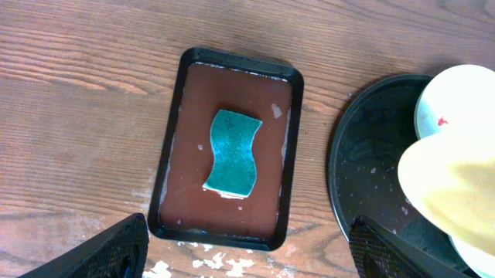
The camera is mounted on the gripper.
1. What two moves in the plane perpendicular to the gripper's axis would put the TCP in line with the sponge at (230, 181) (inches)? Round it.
1 to the left, 5 down
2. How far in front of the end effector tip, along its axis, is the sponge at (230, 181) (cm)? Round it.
22
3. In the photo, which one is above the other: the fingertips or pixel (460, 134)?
pixel (460, 134)
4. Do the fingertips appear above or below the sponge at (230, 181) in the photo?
below
